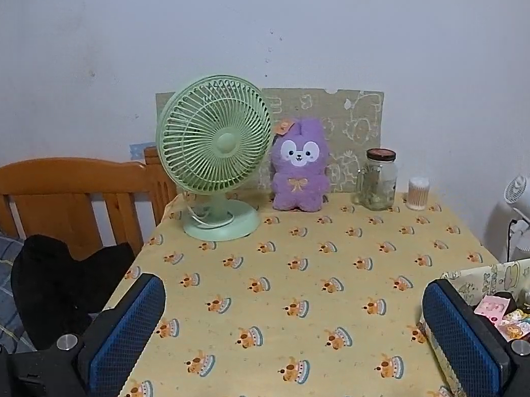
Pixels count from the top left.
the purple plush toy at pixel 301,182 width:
12.4 cm
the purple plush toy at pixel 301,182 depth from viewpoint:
71.6 cm
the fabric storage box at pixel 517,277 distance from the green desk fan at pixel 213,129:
52.8 cm
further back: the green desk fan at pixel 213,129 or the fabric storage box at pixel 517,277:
The green desk fan
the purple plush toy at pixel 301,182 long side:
21.8 cm
